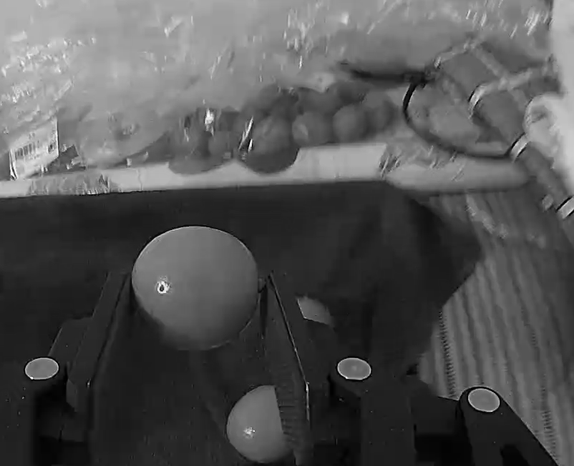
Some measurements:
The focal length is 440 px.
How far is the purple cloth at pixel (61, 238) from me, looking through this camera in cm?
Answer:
The z-distance from the camera to the purple cloth at pixel (61, 238) is 26.0 centimeters.
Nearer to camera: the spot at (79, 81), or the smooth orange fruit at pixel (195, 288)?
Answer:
The spot at (79, 81) and the smooth orange fruit at pixel (195, 288) differ in depth, and the closer of them is the smooth orange fruit at pixel (195, 288).
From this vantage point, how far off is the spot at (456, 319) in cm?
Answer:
The spot at (456, 319) lies at roughly 20.9 centimeters from the camera.
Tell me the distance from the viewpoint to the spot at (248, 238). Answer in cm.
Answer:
The camera sees the spot at (248, 238) at a depth of 23.9 centimeters.
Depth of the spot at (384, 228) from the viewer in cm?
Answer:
The spot at (384, 228) appears at a camera distance of 21.1 centimeters.
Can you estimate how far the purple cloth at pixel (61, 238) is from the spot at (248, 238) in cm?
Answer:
The segment joining the spot at (248, 238) and the purple cloth at pixel (61, 238) has a length of 12.6 centimeters.
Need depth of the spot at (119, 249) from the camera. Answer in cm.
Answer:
The distance from the camera to the spot at (119, 249) comes out to 25.6 centimeters.
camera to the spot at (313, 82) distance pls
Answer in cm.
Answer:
The scene depth at the spot at (313, 82) is 28.7 centimeters.
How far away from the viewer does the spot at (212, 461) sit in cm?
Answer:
Seen from the camera, the spot at (212, 461) lies at a depth of 17.3 centimeters.
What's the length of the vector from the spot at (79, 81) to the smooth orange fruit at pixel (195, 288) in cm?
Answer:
Measured point to point, the spot at (79, 81) and the smooth orange fruit at pixel (195, 288) are 27.1 centimeters apart.
